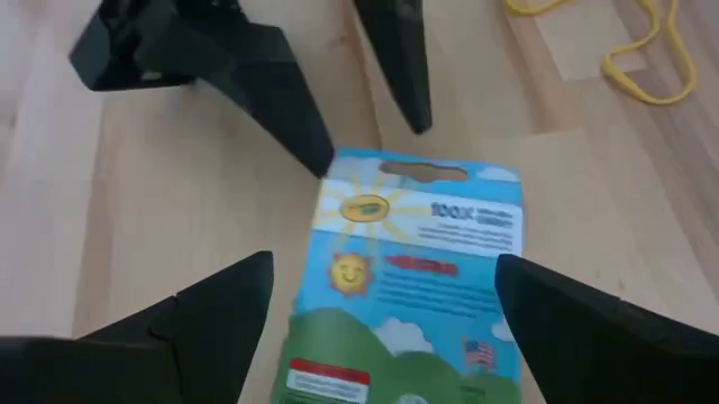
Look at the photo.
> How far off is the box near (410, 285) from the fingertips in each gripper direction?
To get to the box near (410, 285): 0.7 cm right, 1.2 cm down and 0.8 cm forward.
